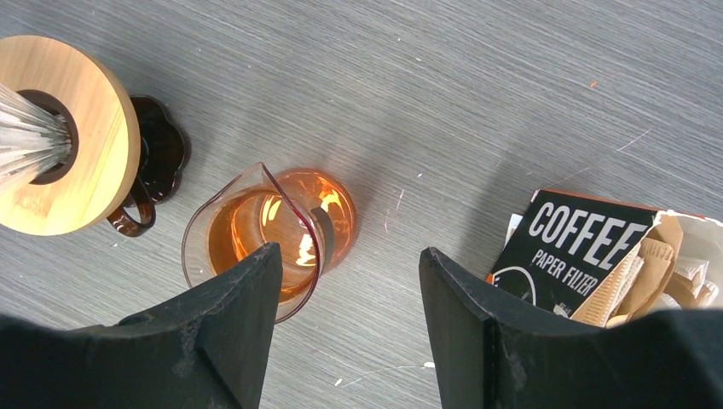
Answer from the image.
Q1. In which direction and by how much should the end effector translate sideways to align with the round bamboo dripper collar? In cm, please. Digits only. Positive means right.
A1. -18.8

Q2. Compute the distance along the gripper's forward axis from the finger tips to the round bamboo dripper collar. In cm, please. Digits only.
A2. 6.4

